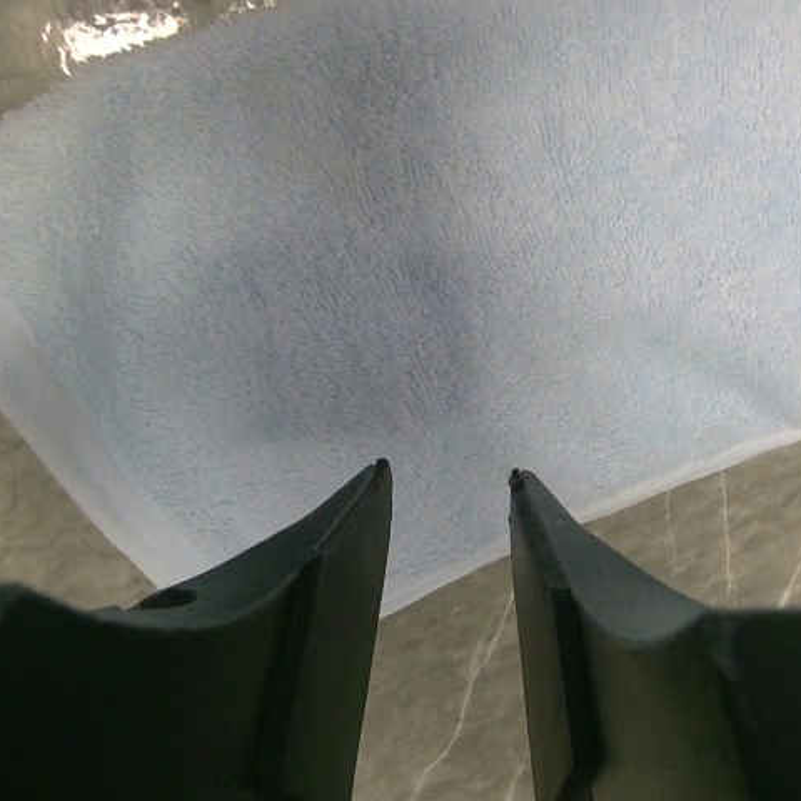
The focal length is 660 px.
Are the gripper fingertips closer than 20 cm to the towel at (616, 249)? Yes
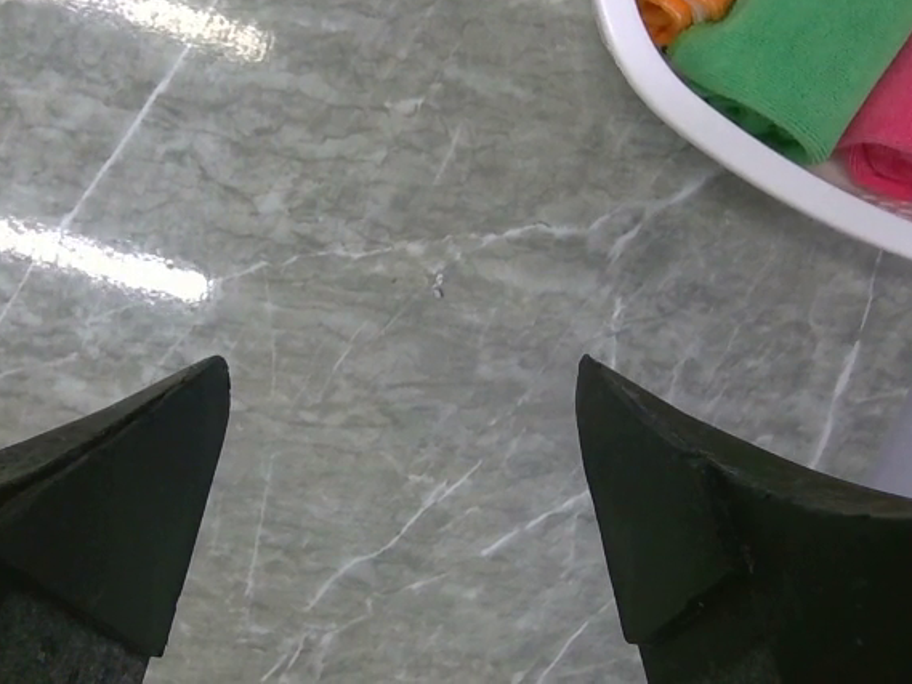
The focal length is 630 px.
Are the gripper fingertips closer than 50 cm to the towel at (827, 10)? Yes
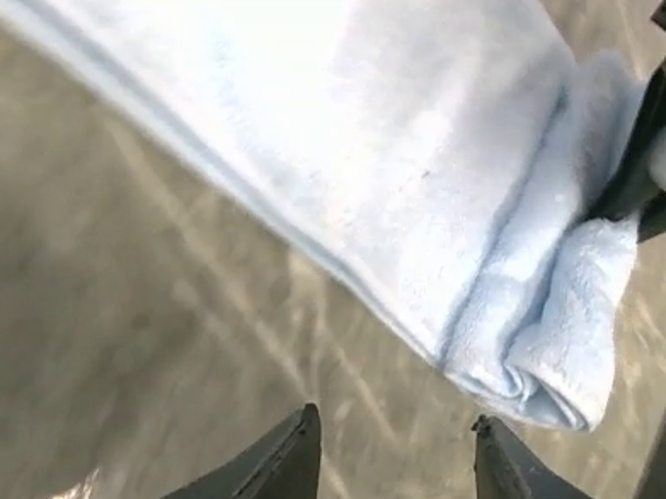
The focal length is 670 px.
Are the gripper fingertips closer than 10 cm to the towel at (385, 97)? No
